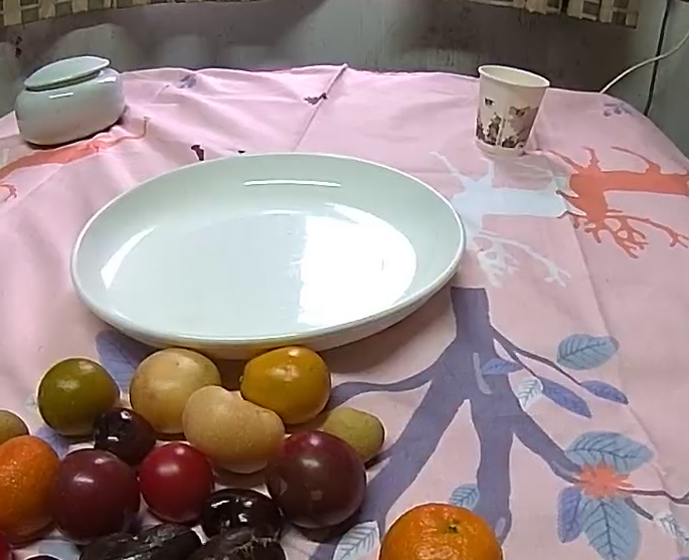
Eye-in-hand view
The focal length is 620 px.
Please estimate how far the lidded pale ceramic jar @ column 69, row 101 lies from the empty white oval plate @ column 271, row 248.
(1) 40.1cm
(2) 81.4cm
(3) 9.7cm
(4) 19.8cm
(1)
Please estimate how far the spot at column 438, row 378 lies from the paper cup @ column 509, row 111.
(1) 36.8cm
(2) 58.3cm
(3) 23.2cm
(1)
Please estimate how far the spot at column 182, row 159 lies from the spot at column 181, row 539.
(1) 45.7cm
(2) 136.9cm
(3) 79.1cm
(1)
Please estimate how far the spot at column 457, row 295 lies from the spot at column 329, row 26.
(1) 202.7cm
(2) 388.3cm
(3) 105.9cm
(3)
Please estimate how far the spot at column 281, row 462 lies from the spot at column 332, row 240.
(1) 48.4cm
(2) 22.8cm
(2)
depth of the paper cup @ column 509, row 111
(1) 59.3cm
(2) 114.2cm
(1)
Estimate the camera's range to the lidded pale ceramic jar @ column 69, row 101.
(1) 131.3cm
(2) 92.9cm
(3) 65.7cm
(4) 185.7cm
(3)
